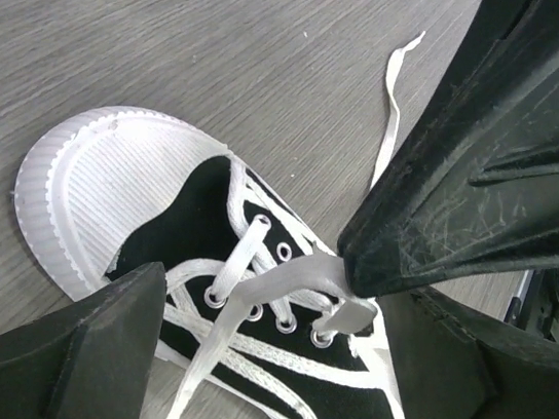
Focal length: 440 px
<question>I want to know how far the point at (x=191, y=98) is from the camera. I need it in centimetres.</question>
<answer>23.8</answer>
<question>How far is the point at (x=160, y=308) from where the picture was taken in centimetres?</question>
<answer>14.5</answer>
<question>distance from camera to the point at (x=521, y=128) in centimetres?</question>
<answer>9.3</answer>
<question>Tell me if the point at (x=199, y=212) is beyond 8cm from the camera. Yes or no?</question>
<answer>yes</answer>
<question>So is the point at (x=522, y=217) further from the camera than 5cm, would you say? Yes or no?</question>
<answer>yes</answer>
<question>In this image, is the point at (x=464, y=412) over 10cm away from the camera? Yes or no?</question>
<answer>no</answer>
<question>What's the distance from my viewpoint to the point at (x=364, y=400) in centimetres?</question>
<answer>17.3</answer>
